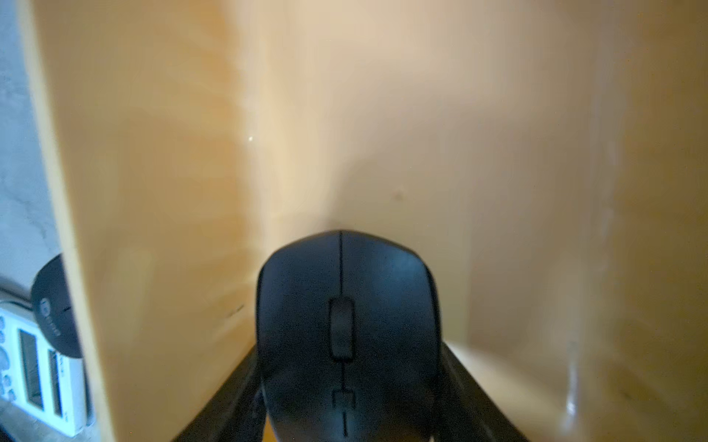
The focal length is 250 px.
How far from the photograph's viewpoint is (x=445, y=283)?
106mm

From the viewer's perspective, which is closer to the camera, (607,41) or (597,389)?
(607,41)

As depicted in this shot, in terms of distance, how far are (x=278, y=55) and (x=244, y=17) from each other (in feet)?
0.07

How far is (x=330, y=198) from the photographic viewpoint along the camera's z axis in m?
0.11

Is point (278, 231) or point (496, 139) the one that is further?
point (278, 231)

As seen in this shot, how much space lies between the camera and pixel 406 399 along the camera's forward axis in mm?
70

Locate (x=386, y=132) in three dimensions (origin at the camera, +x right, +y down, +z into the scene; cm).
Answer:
(1.5, -3.3, 10.1)

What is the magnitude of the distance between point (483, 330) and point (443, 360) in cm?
3.6

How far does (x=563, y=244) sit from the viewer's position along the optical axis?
3.65 inches

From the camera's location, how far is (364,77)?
0.10 m

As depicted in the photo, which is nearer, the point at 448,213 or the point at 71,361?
the point at 448,213

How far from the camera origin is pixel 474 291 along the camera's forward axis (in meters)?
0.10

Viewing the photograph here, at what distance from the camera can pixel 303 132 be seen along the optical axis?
0.11m

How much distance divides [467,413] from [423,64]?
0.11 m

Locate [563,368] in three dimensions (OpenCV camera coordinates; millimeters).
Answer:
(87, 57, 101)

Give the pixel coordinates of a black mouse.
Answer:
(346, 337)

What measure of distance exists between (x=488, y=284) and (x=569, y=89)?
7.0 cm

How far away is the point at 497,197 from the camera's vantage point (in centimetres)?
9.4
